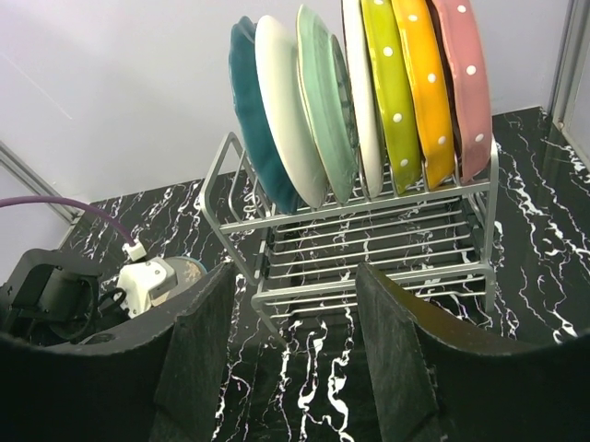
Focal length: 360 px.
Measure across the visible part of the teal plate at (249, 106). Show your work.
True size ≈ 18.7 cm
Edges: (234, 26), (282, 212)
Size in the image = √((282 − 234)² + (212 − 26)²) = 192 px
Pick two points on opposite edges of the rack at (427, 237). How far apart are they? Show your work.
True size ≈ 30.9 cm
Edges: (217, 235), (492, 242)
Size in the image = √((492 − 217)² + (242 − 235)²) = 275 px
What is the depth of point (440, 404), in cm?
6.3
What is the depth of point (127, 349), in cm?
6.4
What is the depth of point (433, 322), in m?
0.084
